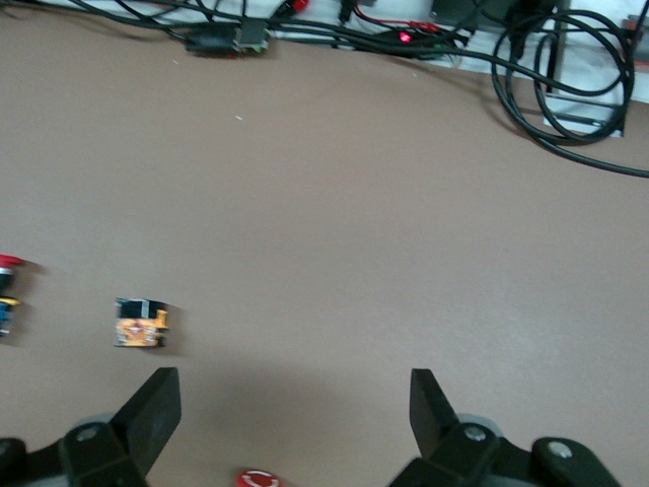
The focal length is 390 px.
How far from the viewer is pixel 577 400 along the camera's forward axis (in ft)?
1.09

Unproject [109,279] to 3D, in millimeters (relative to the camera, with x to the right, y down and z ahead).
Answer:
(-212, 31, 380)

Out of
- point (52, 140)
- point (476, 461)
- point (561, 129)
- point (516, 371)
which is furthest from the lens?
point (52, 140)

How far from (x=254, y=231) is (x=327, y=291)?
0.09 meters

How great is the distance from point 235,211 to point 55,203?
0.628 feet

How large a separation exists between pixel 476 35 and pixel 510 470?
16.87 inches

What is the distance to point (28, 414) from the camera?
1.163 ft

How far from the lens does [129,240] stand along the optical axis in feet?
1.27

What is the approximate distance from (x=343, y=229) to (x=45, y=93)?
1.208ft

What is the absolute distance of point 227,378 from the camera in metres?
0.35

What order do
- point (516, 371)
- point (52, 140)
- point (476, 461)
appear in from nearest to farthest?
1. point (476, 461)
2. point (516, 371)
3. point (52, 140)

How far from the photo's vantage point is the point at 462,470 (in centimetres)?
8.8

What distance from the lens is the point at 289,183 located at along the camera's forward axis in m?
0.39

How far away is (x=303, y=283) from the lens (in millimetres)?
368

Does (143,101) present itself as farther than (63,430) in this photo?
Yes

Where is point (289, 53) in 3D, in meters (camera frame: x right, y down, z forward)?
(-0.041, -0.212, 0.425)

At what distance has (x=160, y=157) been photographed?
406mm

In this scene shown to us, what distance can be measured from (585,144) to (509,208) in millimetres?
102

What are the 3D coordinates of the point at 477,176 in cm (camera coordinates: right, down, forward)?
(14.6, -7.0, 38.2)

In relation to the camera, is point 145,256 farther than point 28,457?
Yes

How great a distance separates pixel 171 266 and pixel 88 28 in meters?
0.31

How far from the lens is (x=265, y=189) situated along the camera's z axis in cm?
39.2

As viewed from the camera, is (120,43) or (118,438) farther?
(120,43)
